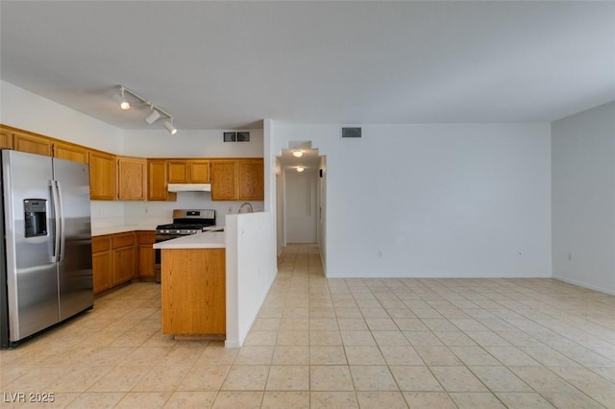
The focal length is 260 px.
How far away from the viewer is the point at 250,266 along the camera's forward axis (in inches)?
117

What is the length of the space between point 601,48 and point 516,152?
2.62 m

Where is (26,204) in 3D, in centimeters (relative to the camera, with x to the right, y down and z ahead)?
(-271, 0, 250)

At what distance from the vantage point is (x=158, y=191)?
4.80 metres

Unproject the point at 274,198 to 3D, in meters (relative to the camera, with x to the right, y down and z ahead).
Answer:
(-0.61, -0.11, 4.76)

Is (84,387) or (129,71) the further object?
(129,71)

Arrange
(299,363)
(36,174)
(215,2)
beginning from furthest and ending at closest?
(36,174) > (299,363) > (215,2)

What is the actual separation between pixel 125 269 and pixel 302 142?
367 cm

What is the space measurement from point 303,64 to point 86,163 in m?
3.21

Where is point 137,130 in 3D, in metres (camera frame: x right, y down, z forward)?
(-3.26, -1.43, 4.98)

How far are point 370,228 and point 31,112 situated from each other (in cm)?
515

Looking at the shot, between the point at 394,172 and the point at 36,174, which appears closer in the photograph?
the point at 36,174

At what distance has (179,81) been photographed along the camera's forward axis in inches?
117

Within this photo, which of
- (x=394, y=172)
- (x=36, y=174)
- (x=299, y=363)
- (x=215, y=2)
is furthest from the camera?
(x=394, y=172)

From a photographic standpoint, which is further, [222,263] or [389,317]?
[389,317]

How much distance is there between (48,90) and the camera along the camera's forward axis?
3.21 metres

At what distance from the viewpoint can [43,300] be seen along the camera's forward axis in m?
2.61

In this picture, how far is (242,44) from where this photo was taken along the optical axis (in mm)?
2273

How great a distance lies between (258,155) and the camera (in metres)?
5.00

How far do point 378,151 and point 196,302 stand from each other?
12.5 feet

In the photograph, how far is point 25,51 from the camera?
237 cm

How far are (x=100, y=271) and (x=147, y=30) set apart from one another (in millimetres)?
3301

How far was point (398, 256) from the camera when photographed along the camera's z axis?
478 centimetres
